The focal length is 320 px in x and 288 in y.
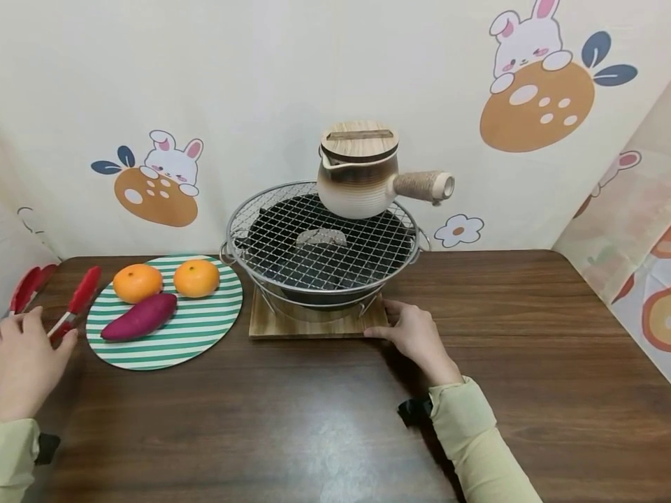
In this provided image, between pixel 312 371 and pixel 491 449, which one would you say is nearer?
pixel 491 449

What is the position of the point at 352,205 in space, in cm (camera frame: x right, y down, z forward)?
(2.2, -6.9, 43.8)

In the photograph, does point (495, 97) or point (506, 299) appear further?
point (506, 299)

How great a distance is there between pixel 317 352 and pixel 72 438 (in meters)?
0.33

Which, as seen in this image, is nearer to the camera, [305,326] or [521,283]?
[305,326]

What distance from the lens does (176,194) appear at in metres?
0.49

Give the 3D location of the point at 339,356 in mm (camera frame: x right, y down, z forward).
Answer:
(5, 176, 492)

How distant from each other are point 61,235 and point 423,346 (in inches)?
25.98

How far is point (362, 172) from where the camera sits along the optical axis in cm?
42.7

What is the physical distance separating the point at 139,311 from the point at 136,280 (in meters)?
0.07

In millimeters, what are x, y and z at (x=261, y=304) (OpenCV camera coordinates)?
(-120, 94, 514)

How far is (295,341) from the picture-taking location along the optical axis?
0.49 meters

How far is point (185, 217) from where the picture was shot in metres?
0.53

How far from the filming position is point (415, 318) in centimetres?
44.8

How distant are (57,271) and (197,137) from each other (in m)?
0.42

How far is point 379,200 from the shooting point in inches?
17.18

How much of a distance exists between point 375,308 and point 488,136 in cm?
32.8

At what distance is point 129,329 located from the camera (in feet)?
1.48

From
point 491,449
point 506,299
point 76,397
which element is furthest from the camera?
point 506,299

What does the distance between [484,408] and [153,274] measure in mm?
521

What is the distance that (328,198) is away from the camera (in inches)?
17.71

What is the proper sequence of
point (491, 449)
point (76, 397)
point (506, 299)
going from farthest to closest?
point (506, 299), point (76, 397), point (491, 449)

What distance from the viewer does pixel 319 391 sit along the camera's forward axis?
45.1 cm
